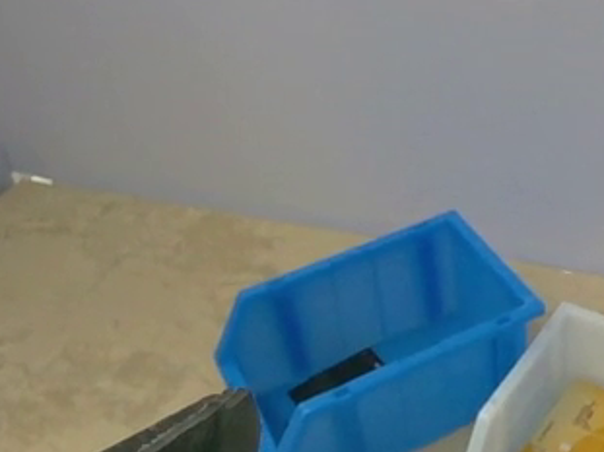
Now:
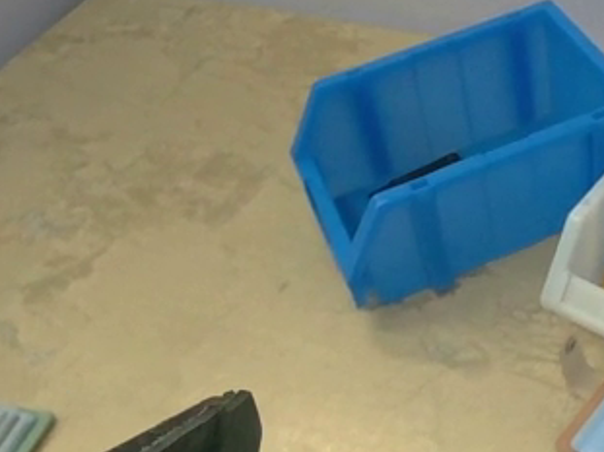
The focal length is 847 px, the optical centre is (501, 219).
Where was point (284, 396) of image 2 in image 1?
out of view
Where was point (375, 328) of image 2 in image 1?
out of view
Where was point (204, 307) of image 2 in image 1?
out of view
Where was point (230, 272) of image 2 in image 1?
out of view
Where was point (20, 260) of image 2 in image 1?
out of view
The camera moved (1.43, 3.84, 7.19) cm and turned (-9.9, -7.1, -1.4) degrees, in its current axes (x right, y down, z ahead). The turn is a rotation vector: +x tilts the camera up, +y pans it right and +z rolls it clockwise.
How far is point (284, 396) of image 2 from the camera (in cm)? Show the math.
Same point in image 1: out of view, so can't triangulate
Depth ~ 58.6 cm
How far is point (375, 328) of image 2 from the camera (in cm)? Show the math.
Same point in image 1: out of view, so can't triangulate
Depth ~ 61.7 cm
